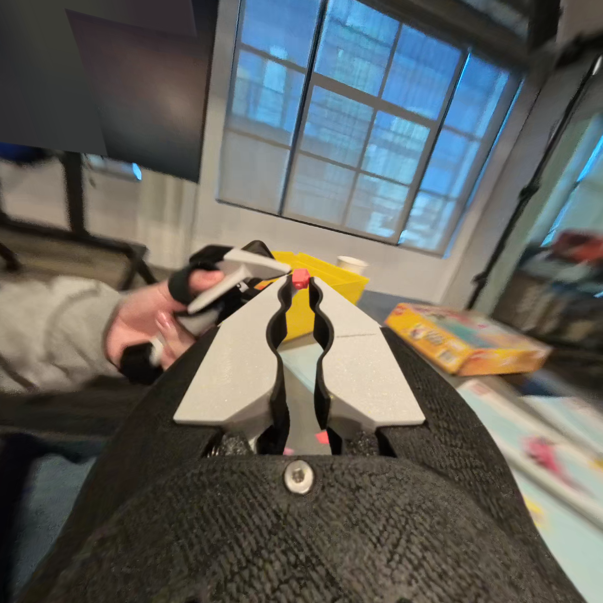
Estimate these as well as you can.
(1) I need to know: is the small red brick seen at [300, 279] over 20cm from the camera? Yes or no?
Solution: No
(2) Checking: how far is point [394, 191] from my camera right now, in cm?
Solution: 303.9cm
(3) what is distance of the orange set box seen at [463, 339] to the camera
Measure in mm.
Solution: 462mm
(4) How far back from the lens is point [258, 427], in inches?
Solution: 2.8in
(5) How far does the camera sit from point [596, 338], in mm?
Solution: 3168mm
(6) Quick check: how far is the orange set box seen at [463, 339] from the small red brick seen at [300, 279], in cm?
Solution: 44.5cm
